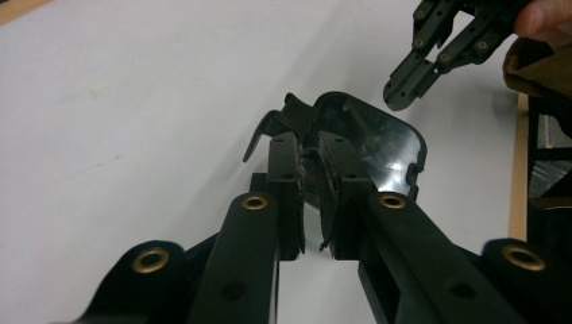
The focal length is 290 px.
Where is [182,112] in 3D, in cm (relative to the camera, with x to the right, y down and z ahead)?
(-9.1, -4.4, 26.2)

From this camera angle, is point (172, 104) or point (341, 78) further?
point (341, 78)

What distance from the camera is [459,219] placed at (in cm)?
25.9

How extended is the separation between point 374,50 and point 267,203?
13.41 inches

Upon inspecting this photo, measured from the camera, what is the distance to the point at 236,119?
26.9cm

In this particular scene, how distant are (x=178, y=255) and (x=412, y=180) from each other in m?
0.138

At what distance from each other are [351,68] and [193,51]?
17.5 cm

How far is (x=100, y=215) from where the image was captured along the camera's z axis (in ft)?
0.671

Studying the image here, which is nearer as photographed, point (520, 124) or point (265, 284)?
point (265, 284)

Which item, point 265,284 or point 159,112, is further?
point 159,112

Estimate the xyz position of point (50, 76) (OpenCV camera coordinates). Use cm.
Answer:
(-20.7, -7.5, 25.5)

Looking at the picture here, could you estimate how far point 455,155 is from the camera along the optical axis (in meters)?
0.297

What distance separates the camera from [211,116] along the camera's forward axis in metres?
0.265

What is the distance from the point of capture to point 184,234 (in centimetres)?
20.9

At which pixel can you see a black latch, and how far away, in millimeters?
(281, 122), 175 millimeters

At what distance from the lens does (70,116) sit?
23.9 centimetres

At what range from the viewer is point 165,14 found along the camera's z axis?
1.064 ft

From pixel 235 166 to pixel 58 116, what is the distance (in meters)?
0.150
